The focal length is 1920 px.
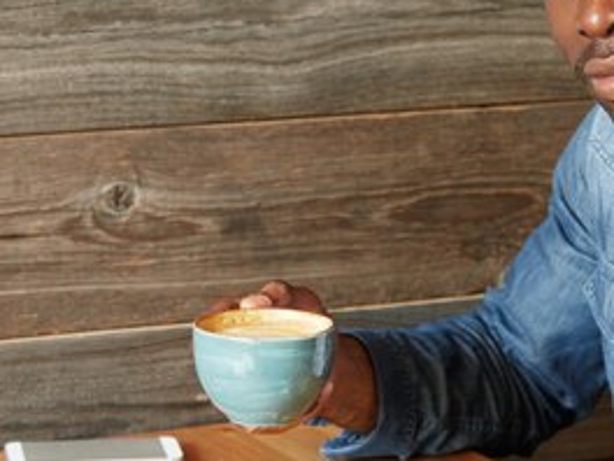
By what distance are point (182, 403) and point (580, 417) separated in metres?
0.40

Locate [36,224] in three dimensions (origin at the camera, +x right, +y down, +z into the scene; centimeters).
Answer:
(-25, -1, 182)

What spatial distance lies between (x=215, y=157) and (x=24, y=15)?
0.23m

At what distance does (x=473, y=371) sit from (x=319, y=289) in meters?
0.23

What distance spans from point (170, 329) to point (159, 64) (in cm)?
26

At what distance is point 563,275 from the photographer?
1.81 meters

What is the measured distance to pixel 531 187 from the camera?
203 cm

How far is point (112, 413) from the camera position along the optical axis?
189 centimetres

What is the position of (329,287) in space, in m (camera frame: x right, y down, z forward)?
(0.02, 0.06, 1.94)

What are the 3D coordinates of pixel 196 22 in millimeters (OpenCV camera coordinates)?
(-105, -198, 1841)

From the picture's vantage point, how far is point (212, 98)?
1.86 meters

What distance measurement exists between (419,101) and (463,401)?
362mm

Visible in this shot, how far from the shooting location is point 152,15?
1.83m

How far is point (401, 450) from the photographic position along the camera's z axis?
1.67m

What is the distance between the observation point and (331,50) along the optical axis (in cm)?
190

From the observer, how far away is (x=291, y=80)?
189 cm

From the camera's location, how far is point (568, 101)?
203 centimetres

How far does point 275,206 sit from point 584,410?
37cm
